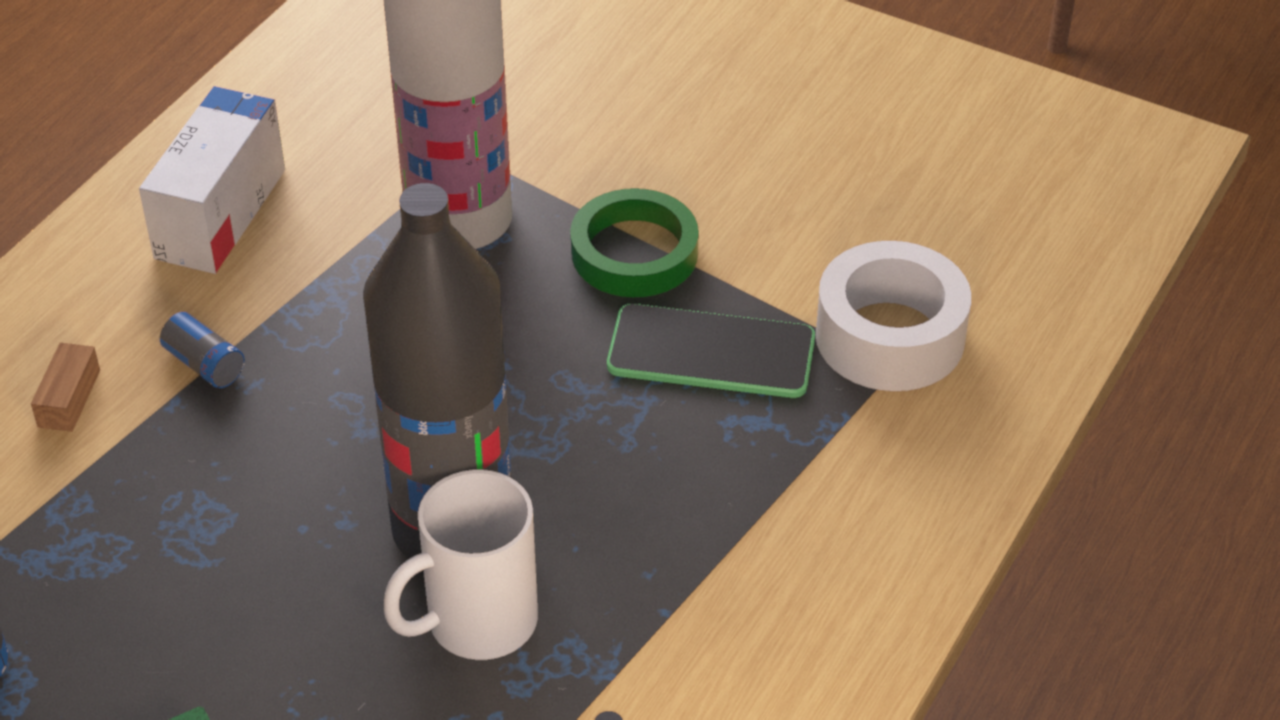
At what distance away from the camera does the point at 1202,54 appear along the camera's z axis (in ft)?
10.620

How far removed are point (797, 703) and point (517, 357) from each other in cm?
37.8

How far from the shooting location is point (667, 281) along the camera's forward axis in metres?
1.770

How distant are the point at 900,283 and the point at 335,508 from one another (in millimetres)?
473

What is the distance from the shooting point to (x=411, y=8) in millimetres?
1644

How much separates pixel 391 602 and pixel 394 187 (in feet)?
1.632

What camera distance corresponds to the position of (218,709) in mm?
1499

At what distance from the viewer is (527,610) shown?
4.982 feet

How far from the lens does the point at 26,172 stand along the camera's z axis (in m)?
3.054

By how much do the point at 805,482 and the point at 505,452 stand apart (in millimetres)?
238

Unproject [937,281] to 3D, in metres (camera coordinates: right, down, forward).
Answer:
(0.228, -0.060, 1.723)

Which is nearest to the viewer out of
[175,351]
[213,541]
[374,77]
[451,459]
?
[451,459]

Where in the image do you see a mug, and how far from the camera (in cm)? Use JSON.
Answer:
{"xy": [473, 586], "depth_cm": 147.1}

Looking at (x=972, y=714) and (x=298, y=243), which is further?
(x=972, y=714)

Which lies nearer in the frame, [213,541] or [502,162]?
[213,541]

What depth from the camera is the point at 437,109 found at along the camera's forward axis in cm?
170.4

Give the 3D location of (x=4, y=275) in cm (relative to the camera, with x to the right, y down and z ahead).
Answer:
(-50.6, -6.7, 179.0)

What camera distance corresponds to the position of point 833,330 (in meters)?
1.693
